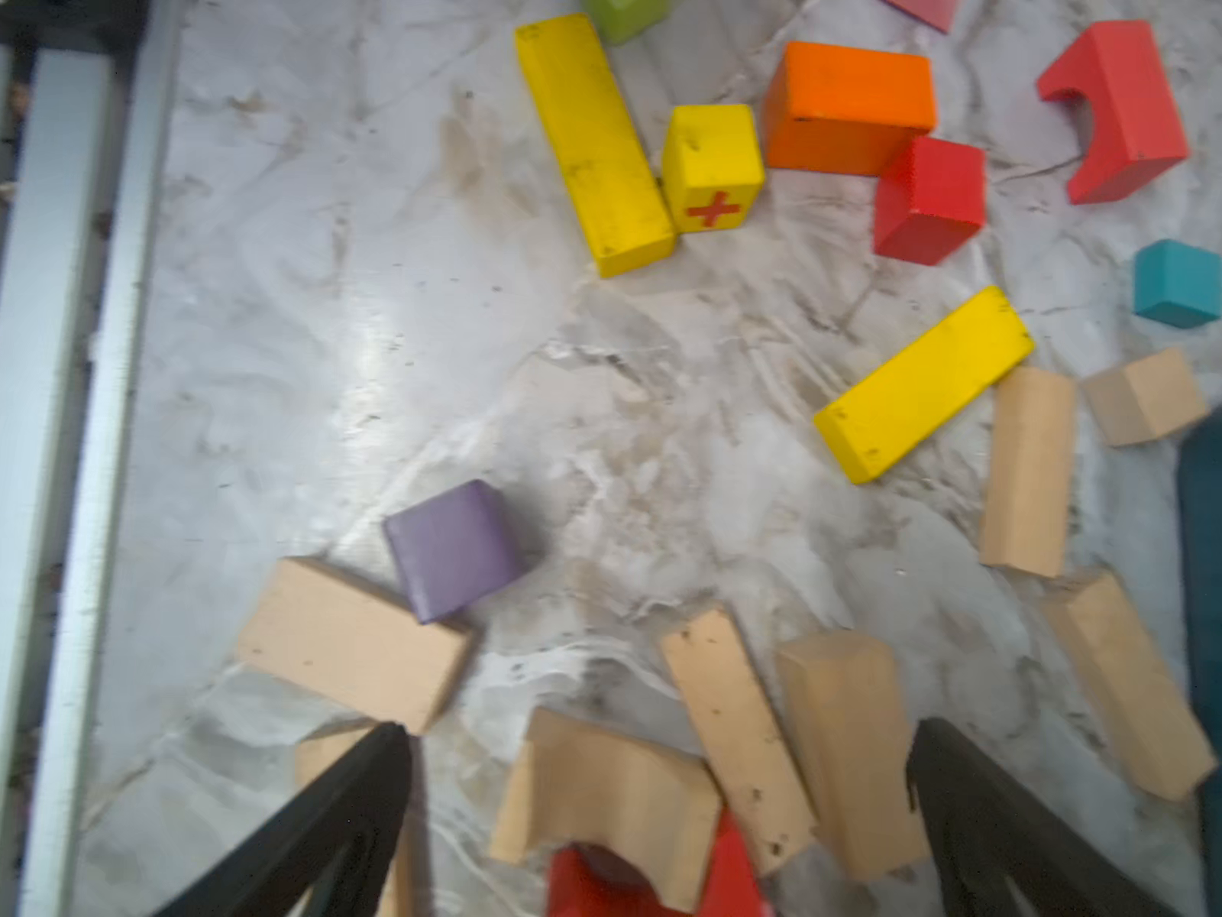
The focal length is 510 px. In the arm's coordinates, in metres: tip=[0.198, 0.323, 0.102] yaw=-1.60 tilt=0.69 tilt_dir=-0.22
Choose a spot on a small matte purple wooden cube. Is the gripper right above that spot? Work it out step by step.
Small matte purple wooden cube: pixel (452, 542)
Going straight down, the gripper lands at: (626, 669)
Error right in the image ≈ -0.053 m
Error up in the image ≈ 0.037 m
Image right, in the arm's axes = (cos(yaw), sin(yaw)) = (cos(-1.60), sin(-1.60)) = (-0.029, -1.000)
Image up, in the arm's axes = (-sin(yaw), cos(yaw)) = (1.000, -0.029)
Move = error right · image right + error up · image up = -0.053 · (-0.029, -1.000) + 0.037 · (1.000, -0.029) = (0.039, 0.052) m
Goal = tip + move = (0.198, 0.323) + (0.039, 0.052) = (0.237, 0.375) m
Length of the move = √(0.039² + 0.052²) = 0.065 m
Lined up (within 0.02 m)? 0.065 ≥ 0.02, so no
